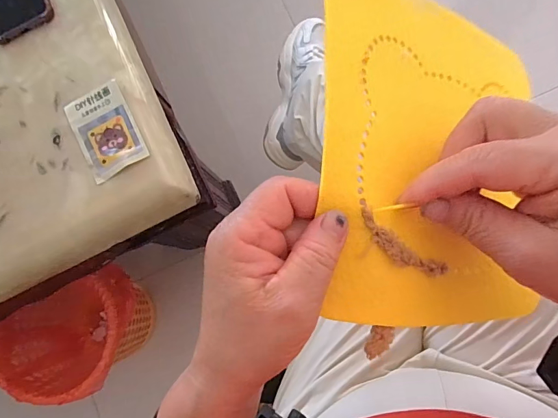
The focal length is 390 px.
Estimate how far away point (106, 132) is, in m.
0.407
